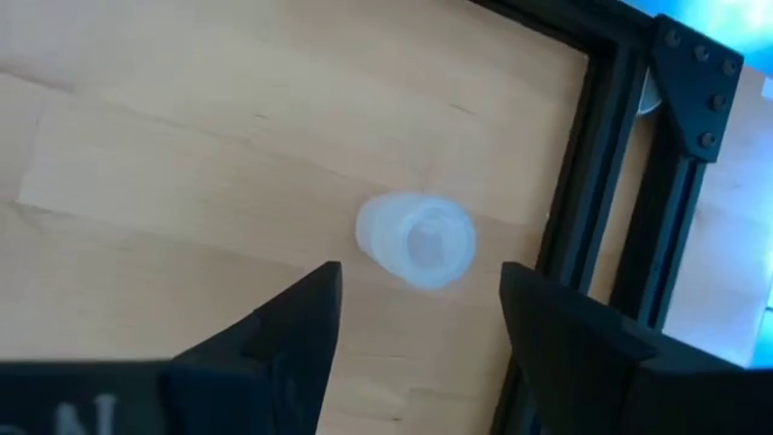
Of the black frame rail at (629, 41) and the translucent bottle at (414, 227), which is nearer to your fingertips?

translucent bottle

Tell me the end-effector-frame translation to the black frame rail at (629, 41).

11.6 cm right, 7.1 cm up, 12.5 cm forward

